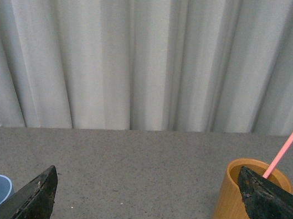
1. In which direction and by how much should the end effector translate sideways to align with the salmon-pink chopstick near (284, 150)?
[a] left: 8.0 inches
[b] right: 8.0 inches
b
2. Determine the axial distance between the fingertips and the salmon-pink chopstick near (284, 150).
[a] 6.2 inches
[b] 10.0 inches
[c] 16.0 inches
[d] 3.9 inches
a
